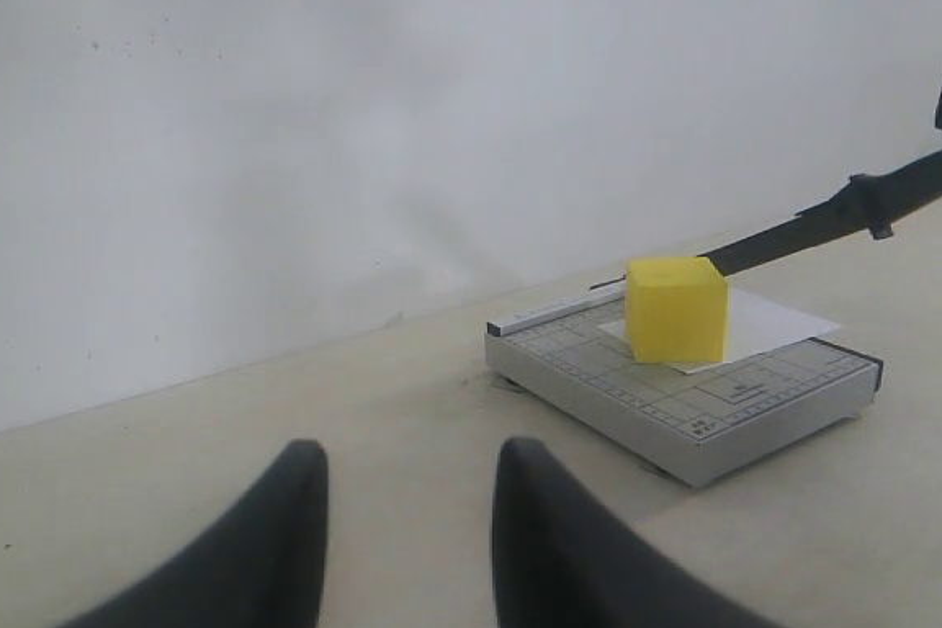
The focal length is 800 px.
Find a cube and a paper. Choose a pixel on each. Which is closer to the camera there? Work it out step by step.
Cube: pixel (674, 295), depth ≈ 56.8 cm
Paper: pixel (761, 324), depth ≈ 63.5 cm
Comparison: 56.8 < 63.5
Closer to the camera: cube
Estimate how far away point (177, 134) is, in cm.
62.5
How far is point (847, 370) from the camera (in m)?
0.56
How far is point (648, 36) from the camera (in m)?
0.81
